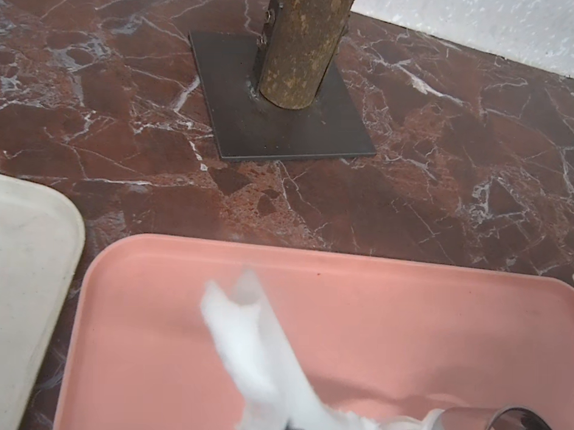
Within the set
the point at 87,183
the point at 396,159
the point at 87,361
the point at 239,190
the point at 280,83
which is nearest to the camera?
the point at 87,361

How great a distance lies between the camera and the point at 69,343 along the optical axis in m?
0.210

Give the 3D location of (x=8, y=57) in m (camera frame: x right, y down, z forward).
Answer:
(-0.203, -0.108, 0.295)

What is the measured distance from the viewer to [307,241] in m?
0.296

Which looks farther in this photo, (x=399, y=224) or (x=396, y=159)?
(x=396, y=159)

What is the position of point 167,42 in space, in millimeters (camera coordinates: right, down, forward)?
(-105, -141, 358)

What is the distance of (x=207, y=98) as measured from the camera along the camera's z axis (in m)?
0.332

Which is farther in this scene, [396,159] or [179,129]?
[396,159]

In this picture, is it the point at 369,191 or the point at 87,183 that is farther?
the point at 369,191

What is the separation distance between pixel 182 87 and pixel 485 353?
11.69 inches

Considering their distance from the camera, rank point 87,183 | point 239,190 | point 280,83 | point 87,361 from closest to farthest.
point 87,361 → point 87,183 → point 239,190 → point 280,83

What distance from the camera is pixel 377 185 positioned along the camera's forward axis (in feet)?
1.146

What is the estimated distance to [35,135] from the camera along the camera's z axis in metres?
0.269

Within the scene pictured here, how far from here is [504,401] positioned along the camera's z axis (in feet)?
0.903

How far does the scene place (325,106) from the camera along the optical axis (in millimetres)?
374

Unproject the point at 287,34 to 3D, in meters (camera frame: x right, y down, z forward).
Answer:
(0.000, -0.124, 0.302)

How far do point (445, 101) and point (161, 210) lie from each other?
334mm

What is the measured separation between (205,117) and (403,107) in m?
0.209

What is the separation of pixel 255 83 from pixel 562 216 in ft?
1.055

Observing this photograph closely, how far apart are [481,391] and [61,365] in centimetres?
25.6

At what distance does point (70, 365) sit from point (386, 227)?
234 millimetres

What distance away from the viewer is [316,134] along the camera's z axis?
13.82 inches

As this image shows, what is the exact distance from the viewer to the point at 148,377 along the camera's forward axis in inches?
8.33
